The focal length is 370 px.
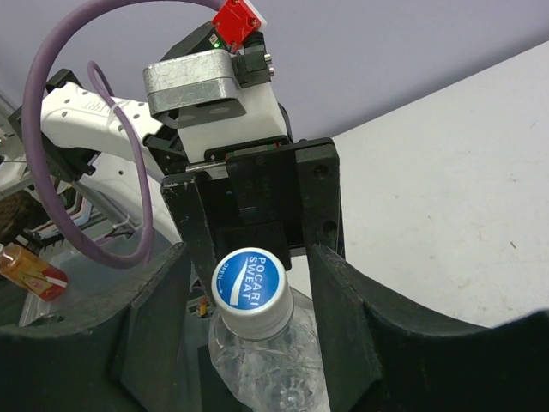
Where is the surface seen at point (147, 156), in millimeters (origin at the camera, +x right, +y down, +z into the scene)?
(-123, -47, 353)

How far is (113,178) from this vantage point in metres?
0.495

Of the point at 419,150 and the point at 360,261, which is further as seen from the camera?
the point at 419,150

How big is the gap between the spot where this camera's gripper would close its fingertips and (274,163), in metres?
0.072

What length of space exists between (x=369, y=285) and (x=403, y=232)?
0.563 m

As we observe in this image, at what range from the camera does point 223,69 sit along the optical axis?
166 millimetres

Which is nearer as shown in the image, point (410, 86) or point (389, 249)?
point (389, 249)

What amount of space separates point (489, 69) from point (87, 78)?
2.646 ft

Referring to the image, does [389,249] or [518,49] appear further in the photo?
[518,49]

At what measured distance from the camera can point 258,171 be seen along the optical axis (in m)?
0.210

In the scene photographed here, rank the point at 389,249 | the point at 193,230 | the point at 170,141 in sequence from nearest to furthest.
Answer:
the point at 193,230
the point at 170,141
the point at 389,249

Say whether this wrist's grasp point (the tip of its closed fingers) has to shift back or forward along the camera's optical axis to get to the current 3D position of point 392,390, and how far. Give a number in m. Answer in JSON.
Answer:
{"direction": "back", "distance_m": 0.087}

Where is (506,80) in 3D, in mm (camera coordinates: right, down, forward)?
(463, -251, 759)

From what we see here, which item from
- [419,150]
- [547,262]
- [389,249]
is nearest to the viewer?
[547,262]

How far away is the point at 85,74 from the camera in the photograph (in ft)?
2.131

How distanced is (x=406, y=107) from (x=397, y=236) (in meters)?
0.331

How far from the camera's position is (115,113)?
37.1 centimetres

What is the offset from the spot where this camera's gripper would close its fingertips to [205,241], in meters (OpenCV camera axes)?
(-0.029, 0.002, 0.062)

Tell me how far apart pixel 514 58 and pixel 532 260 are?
48.3cm

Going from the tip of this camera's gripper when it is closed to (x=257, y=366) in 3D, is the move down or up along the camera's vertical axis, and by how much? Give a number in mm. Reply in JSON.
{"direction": "down", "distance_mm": 60}

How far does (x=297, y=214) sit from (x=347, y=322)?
144 mm

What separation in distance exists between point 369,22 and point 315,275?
2.284 ft

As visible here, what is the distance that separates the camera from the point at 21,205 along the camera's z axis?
142.0 centimetres

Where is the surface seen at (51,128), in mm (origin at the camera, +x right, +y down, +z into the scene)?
(-253, -88, 408)

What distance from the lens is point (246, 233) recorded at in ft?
0.777

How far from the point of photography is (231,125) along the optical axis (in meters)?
0.206

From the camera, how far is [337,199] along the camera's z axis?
0.666ft
